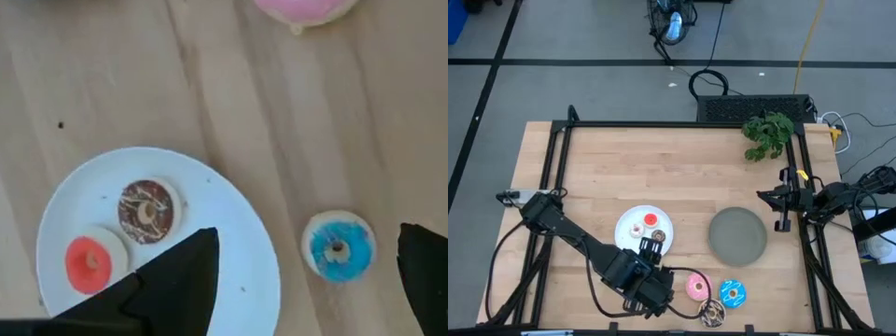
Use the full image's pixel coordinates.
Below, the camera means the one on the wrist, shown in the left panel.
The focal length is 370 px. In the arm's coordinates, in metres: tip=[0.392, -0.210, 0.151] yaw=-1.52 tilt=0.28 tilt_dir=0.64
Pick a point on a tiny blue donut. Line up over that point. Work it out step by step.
Tiny blue donut: at (338, 245)
Going straight down, the gripper lands at: (321, 172)
Offset right in the image ≈ 0.013 m
Offset up in the image ≈ -0.047 m
Image right, in the arm's axes = (cos(yaw), sin(yaw)) = (cos(-1.52), sin(-1.52)) = (0.051, -0.999)
Image up, in the arm's axes = (-sin(yaw), cos(yaw)) = (0.999, 0.051)
Move = offset right × image right + offset up × image up = 0.013 × (0.051, -0.999) + (-0.047) × (0.999, 0.051) = (-0.046, -0.015) m
New position = tip + move = (0.392, -0.210) + (-0.046, -0.015) = (0.346, -0.225) m
Distance to move = √((-0.046)² + (-0.015)²) = 0.048 m
Lined up already (within 0.02 m)? 0.048 ≥ 0.02, so no
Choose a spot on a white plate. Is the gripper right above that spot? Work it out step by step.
White plate: at (244, 292)
Going straight down, the gripper lands at: (321, 172)
Offset right in the image ≈ -0.055 m
Offset up in the image ≈ -0.089 m
Image right, in the arm's axes = (cos(yaw), sin(yaw)) = (cos(-1.52), sin(-1.52)) = (0.051, -0.999)
Image up, in the arm's axes = (-sin(yaw), cos(yaw)) = (0.999, 0.051)
Move = offset right × image right + offset up × image up = -0.055 × (0.051, -0.999) + (-0.089) × (0.999, 0.051) = (-0.092, 0.050) m
New position = tip + move = (0.392, -0.210) + (-0.092, 0.050) = (0.300, -0.160) m
Distance to move = √((-0.092)² + 0.050²) = 0.105 m
Lined up (within 0.02 m)? 0.105 ≥ 0.02, so no
